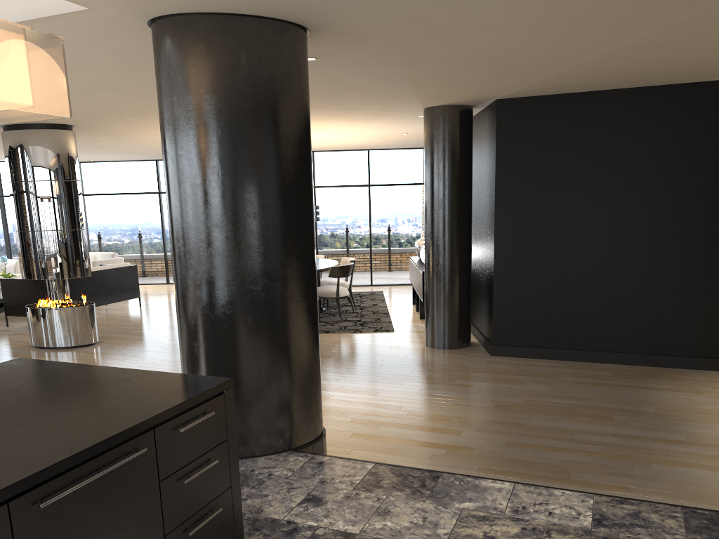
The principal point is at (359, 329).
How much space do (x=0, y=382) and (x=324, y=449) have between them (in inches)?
83.9

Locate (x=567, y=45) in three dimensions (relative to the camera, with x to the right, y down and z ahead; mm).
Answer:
(1417, -1926, 4218)

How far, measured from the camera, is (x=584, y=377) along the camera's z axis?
6.01 meters

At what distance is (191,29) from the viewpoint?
3.29 m

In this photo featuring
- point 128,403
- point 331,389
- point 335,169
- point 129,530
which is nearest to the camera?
point 129,530

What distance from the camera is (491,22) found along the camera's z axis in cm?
359

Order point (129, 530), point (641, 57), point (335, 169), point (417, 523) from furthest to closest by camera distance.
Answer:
point (335, 169) → point (641, 57) → point (417, 523) → point (129, 530)

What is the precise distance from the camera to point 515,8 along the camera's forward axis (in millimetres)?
3347

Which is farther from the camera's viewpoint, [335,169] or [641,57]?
[335,169]

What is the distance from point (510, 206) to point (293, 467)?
4.12m

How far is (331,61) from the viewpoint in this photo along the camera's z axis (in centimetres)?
449

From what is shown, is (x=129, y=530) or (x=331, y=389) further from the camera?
(x=331, y=389)

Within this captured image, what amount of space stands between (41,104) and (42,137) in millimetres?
6220

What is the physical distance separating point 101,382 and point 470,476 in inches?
79.3

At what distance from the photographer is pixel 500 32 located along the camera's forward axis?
3825mm

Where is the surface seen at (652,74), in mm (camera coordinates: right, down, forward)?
(2506, -2180, 5299)

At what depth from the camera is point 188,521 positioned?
2235mm

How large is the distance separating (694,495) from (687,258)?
10.4ft

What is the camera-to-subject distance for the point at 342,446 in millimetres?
4505

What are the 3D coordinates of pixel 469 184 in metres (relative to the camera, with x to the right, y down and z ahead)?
(1.24, -1.63, 7.00)

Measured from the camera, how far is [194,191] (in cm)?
346

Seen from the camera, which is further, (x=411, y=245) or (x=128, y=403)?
(x=411, y=245)

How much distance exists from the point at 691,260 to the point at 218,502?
5.40m
